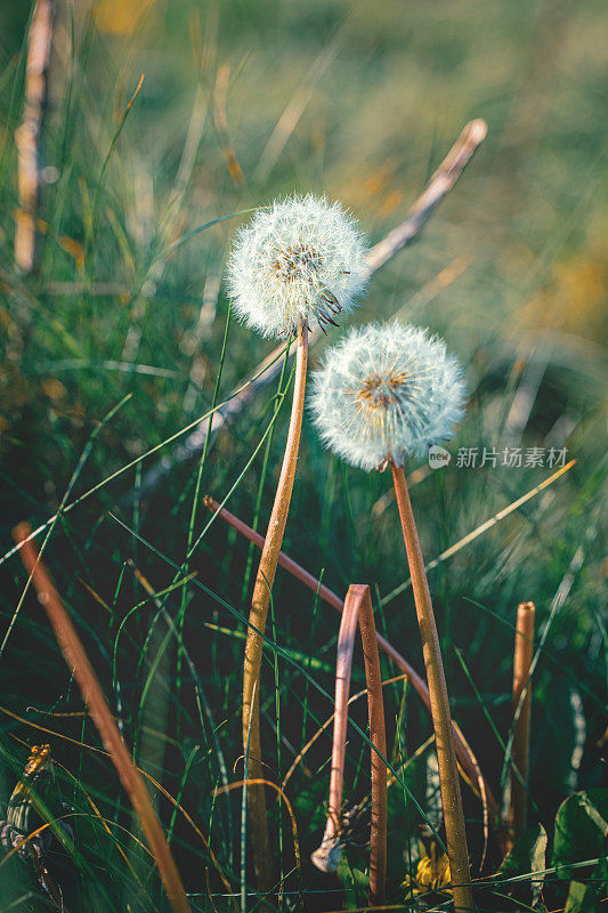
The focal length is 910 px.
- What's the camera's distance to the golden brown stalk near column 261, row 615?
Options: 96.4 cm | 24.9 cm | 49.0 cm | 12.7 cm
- 24.9 cm
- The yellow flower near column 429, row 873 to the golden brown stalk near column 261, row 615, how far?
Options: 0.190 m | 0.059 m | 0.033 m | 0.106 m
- 0.106 m
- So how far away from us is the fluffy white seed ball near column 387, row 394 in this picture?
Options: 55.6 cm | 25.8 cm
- 25.8 cm
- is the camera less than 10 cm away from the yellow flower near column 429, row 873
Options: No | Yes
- No
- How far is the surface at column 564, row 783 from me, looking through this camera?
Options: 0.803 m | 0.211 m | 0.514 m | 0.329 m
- 0.329 m
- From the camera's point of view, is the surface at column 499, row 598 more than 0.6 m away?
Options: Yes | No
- No
